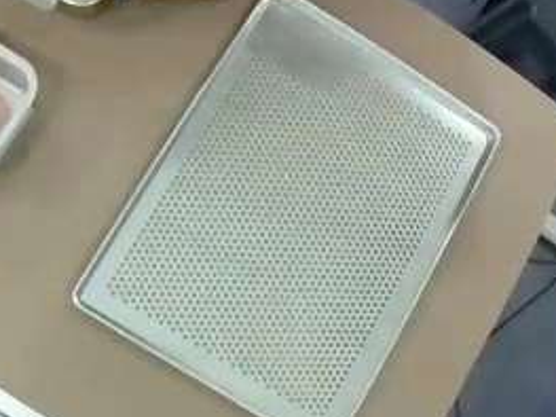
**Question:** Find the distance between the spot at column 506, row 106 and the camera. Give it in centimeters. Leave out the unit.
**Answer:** 86.5

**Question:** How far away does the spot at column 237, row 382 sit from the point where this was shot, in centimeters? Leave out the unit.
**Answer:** 74.9

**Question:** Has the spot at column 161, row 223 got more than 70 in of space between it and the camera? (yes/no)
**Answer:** no

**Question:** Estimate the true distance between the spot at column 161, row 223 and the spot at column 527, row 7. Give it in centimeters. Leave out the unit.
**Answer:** 101.0

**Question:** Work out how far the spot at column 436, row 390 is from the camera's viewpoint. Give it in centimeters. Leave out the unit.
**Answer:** 79.4

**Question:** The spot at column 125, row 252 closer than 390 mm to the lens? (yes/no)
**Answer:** no

